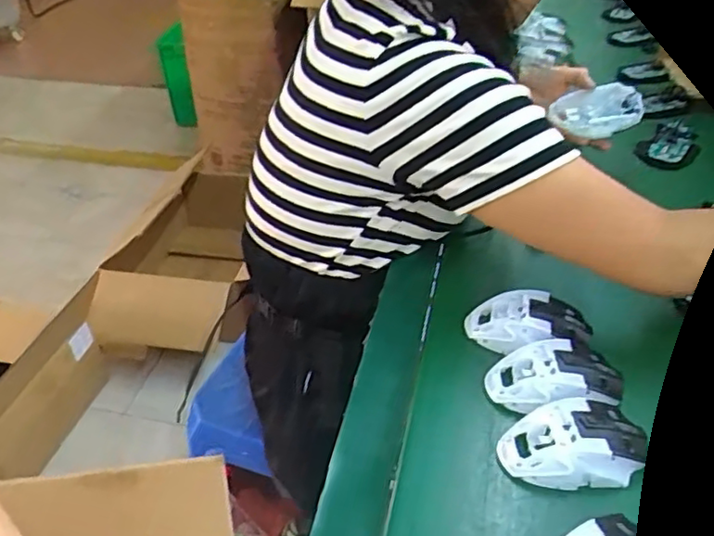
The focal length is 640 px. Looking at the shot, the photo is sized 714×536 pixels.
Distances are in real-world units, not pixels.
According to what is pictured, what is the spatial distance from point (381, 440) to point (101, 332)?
111.6 cm

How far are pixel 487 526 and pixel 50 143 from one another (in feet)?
7.92

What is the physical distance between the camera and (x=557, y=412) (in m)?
0.51

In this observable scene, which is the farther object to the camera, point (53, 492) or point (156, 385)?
point (156, 385)

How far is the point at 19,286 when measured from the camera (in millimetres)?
1958

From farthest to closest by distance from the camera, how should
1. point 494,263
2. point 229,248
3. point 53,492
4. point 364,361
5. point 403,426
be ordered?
point 229,248 → point 494,263 → point 364,361 → point 403,426 → point 53,492

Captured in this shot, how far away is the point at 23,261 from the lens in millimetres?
1963

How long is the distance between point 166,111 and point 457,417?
2.26m

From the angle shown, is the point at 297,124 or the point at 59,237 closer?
the point at 297,124

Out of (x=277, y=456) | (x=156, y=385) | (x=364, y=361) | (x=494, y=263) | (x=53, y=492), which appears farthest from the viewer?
(x=156, y=385)

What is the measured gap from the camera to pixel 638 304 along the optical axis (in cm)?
63.2

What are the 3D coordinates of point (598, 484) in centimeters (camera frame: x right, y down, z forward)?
(18.4, 16.5, 49.2)

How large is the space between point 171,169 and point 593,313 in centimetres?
182.1

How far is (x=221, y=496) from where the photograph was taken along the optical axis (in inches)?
15.47

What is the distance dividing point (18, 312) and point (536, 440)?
1.26m

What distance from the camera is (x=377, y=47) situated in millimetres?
592

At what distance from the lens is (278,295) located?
767mm

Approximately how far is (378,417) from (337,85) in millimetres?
310

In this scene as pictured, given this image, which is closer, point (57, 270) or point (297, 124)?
point (297, 124)

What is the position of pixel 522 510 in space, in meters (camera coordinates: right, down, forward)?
(0.124, 0.182, 0.484)

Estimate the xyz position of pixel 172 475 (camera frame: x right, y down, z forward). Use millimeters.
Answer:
(-112, 126, 394)

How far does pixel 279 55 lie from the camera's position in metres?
1.74

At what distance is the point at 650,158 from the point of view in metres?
0.87
